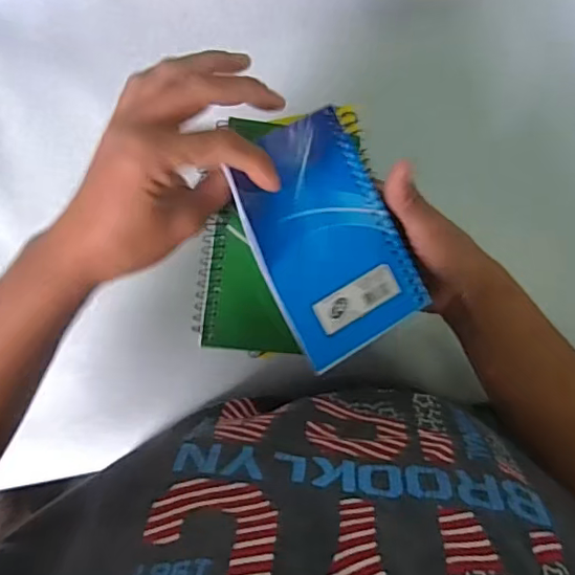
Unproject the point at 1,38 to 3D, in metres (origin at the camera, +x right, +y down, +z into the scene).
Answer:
(-0.227, -0.199, 0.447)

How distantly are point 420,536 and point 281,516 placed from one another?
54mm

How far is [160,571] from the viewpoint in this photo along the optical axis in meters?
0.23

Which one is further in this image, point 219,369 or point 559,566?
point 219,369

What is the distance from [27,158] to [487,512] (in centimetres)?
40.1

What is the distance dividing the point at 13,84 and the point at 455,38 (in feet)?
1.16

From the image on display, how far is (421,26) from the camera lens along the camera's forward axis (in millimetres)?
438

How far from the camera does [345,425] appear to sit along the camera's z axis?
0.32m

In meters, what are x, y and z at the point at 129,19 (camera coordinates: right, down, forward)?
(-0.125, -0.213, 0.441)

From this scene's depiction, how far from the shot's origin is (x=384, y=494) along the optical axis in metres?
0.26

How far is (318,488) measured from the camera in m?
0.27

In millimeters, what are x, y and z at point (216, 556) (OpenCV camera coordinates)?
(-26, 96, 231)

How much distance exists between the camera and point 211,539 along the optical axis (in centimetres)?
23.7

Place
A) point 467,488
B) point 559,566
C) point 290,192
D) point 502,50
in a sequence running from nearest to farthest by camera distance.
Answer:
point 559,566 → point 467,488 → point 290,192 → point 502,50

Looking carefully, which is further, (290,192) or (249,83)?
(290,192)

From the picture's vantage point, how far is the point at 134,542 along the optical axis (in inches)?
9.52

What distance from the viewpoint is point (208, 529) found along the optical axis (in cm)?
24.2

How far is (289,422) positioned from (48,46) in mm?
349

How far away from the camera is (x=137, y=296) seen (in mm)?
446

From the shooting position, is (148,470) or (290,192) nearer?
(148,470)

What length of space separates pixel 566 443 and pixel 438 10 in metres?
0.32

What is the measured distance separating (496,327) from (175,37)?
31.9 cm

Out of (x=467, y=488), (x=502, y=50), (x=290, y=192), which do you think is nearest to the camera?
(x=467, y=488)
